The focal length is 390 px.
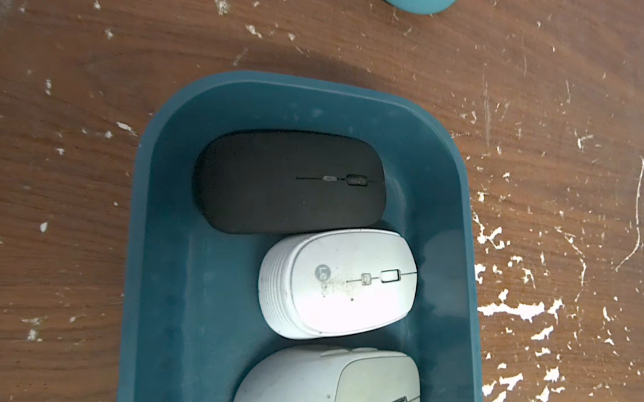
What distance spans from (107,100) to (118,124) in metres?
0.014

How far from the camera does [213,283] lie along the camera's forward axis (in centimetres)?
23.4

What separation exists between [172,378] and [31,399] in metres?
0.062

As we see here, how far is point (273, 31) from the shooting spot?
0.274 m

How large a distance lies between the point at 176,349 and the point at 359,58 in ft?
0.680

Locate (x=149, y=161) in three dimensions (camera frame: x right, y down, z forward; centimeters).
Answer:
(-6.9, -1.5, 18.1)

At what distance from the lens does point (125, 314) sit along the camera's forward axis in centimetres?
17.0

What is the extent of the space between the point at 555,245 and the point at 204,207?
10.63 inches

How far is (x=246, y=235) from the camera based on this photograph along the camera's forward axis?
241 millimetres

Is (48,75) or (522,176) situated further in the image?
(522,176)

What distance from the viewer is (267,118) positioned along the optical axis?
228 mm

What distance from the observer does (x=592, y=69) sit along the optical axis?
34.0 centimetres

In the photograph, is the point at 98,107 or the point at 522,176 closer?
the point at 98,107

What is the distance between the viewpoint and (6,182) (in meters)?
0.231

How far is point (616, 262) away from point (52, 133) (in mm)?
422

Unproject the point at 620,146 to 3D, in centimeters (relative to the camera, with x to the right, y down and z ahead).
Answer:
(29.5, -5.2, 33.2)

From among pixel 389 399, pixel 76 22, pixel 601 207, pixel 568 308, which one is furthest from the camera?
pixel 601 207

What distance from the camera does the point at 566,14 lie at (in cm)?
34.4

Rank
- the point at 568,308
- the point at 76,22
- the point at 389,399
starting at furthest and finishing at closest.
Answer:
the point at 568,308, the point at 76,22, the point at 389,399

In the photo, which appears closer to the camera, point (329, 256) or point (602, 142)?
point (329, 256)

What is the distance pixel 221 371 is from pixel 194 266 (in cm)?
5.7

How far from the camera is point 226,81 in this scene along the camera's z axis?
194mm

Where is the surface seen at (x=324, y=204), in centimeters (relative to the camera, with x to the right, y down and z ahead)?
(0.4, 0.2, 23.1)
